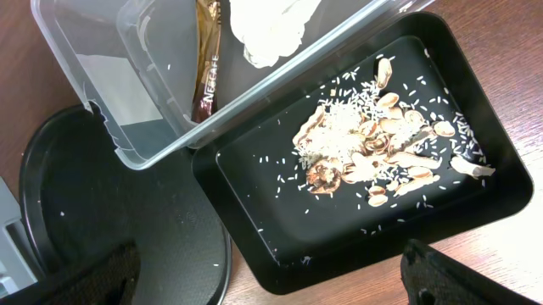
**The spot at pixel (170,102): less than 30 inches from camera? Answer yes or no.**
Yes.

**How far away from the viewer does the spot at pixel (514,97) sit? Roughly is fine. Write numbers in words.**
Ten inches.

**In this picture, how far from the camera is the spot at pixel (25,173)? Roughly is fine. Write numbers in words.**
Sixteen inches.

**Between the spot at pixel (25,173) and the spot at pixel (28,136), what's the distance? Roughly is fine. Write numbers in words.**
Two inches.

